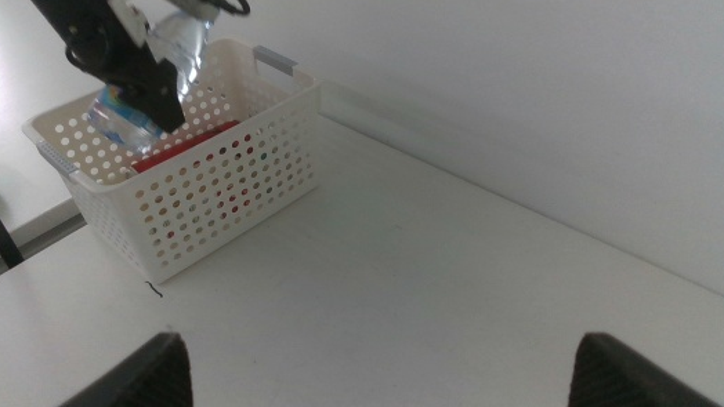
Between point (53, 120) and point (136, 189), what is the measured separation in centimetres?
17.0

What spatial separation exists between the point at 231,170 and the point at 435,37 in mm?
258

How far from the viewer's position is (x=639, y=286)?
2.045 feet

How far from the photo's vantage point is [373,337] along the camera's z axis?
580 mm

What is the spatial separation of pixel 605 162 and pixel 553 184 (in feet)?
0.226

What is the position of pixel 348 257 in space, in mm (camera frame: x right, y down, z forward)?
(-14, 57, 661)

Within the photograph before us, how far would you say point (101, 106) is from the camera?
0.562 metres

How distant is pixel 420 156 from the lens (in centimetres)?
79.0

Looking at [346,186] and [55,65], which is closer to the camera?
[346,186]

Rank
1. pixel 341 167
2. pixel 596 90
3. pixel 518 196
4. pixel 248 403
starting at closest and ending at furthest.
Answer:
pixel 248 403 < pixel 596 90 < pixel 518 196 < pixel 341 167

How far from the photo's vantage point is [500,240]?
2.222 feet

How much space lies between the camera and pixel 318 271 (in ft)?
2.124

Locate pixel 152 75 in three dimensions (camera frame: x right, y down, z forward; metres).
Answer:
(-0.182, -0.112, 0.540)

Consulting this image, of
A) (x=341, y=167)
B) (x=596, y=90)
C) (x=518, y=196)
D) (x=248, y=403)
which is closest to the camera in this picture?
(x=248, y=403)

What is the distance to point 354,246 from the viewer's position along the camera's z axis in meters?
0.674

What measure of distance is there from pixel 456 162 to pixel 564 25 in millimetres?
221

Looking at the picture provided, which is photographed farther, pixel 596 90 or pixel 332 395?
pixel 596 90

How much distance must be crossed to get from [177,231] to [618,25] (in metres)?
0.442

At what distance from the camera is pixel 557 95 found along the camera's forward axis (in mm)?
613

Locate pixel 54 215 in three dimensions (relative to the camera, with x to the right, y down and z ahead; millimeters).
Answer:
(-370, 15, 742)

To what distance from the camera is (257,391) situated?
1.760ft

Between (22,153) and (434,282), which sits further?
(22,153)

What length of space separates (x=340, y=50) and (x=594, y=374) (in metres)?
0.713
